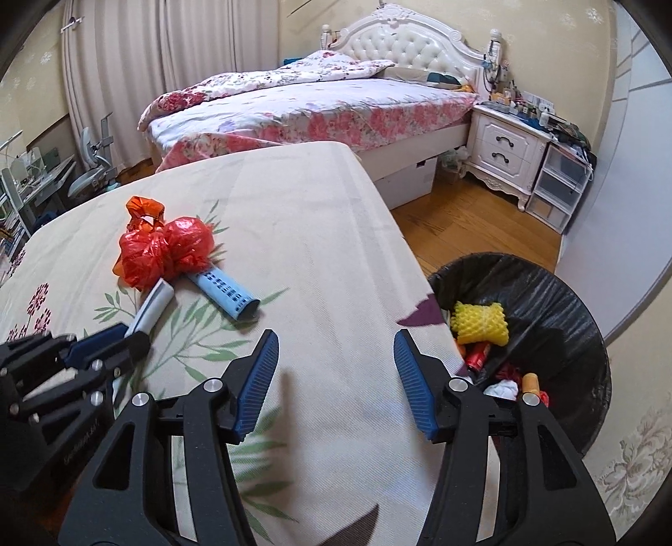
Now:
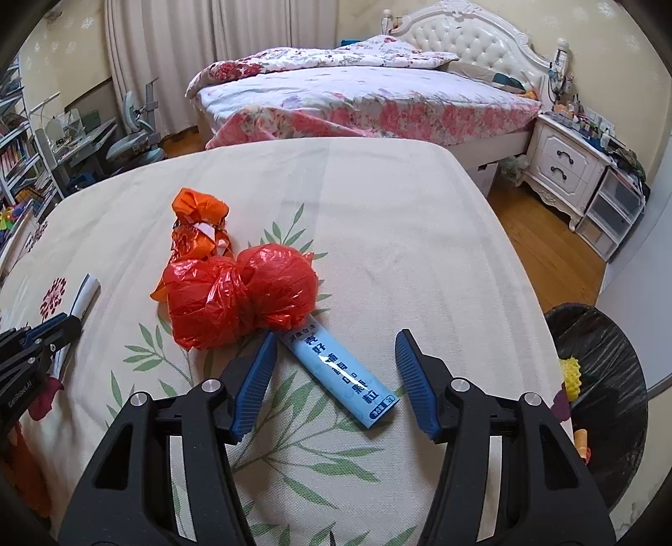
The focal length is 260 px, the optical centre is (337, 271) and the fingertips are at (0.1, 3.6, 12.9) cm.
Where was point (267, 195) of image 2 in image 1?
[194, 198]
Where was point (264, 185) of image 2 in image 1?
[193, 192]
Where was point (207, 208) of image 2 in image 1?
[148, 206]
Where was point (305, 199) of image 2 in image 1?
[220, 196]
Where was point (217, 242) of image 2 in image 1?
[155, 227]
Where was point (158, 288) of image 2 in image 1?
[117, 263]
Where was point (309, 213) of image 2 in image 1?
[222, 205]
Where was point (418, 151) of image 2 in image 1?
[316, 150]
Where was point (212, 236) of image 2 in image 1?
[151, 222]
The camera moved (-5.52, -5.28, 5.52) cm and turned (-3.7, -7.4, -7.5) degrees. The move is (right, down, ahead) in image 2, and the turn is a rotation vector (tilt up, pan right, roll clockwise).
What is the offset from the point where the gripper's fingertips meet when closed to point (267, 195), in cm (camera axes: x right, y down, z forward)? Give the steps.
In image 1: (194, 198)
Lens distortion: too large to triangulate
Estimated depth ~ 21.5 cm
Right of the camera ~ -6.1 cm
Down from the camera ~ -6.6 cm
From the fingertips = (right, down, depth) - fingertips = (-6.1, -6.6, 21.5) - (0.1, 3.6, 12.9) = (-6.2, -10.2, 8.6) cm
Would closing now pinch that exact spot? no
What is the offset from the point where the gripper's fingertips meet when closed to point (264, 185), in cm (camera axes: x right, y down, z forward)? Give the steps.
In image 1: (193, 192)
Lens distortion: too large to triangulate
Estimated depth ~ 22.5 cm
Right of the camera ~ -6.8 cm
Down from the camera ~ -7.9 cm
From the fingertips = (right, down, depth) - fingertips = (-6.8, -7.9, 22.5) - (0.1, 3.6, 12.9) = (-6.9, -11.5, 9.6) cm
Would closing now pinch that exact spot? no
